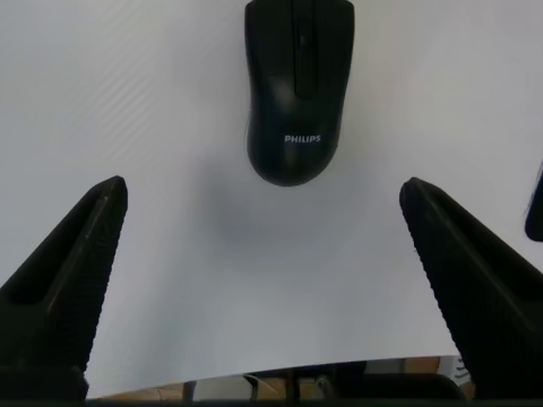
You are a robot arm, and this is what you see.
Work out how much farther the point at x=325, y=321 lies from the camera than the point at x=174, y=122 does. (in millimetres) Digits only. 70
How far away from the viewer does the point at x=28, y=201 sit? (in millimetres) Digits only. 221
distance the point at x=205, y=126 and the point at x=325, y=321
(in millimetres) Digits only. 176
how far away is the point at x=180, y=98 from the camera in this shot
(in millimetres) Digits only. 216
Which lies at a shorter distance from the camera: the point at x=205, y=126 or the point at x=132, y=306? point at x=205, y=126
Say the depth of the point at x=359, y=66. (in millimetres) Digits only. 227
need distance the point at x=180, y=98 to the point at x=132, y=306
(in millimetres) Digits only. 153
